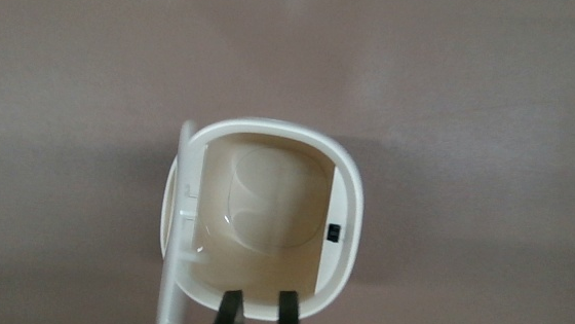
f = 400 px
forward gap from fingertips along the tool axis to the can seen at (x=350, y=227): 10.6 cm.
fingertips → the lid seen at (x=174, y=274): 13.4 cm.
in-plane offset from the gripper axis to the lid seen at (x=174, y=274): 6.9 cm to the left; 3.4 cm down.
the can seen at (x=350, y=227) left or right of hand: Right.
